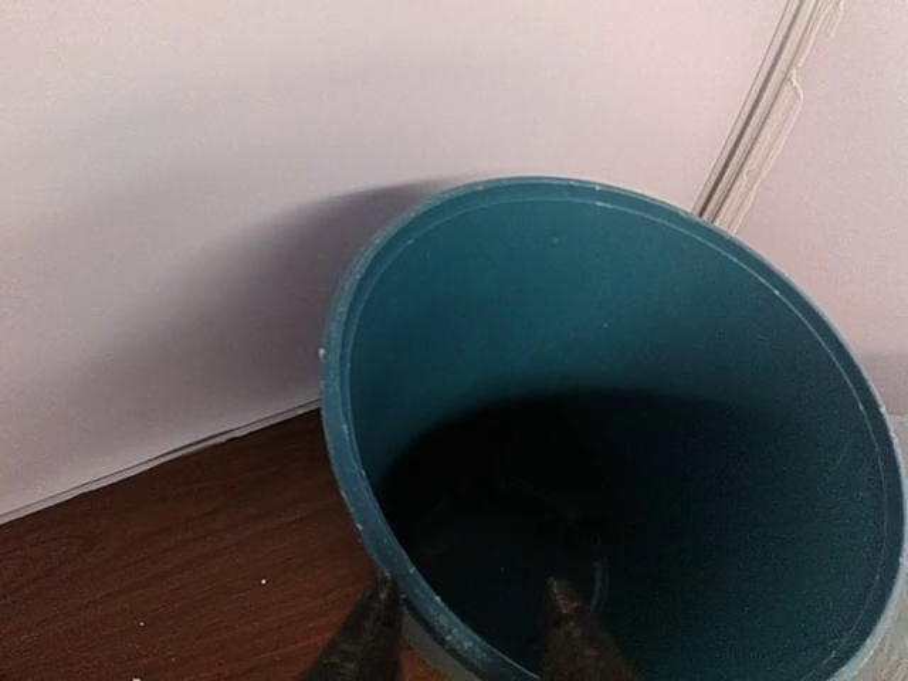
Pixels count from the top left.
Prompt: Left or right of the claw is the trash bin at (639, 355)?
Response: Should be right.

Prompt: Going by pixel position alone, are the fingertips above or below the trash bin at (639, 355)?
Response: The fingertips appear below the trash bin at (639, 355) in the picture.

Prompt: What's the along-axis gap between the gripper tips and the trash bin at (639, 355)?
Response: About 19.3 centimeters, forward only.

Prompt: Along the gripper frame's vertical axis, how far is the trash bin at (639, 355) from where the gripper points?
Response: The gripper should go 2.9 centimeters down.

